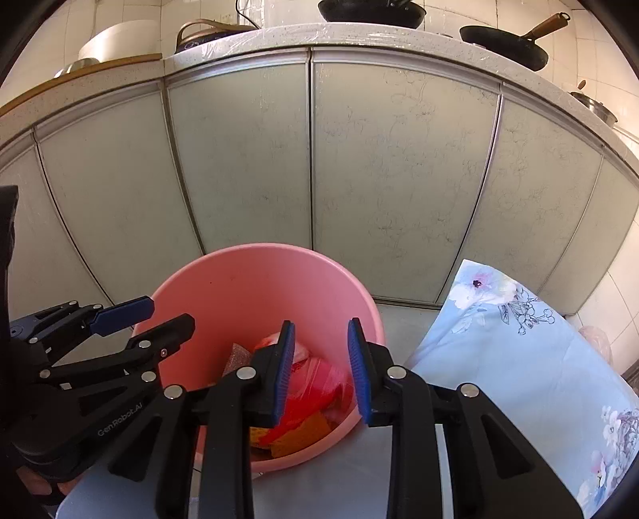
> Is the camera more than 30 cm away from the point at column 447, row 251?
Yep.
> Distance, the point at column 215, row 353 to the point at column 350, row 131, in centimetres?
Around 46.0 cm.
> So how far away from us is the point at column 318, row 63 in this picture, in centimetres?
Around 35.7 cm.
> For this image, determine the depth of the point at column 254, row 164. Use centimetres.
Around 53.1 cm.
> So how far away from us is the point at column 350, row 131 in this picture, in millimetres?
Around 446 mm.
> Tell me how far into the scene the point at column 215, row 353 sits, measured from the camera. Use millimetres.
Around 284 mm.
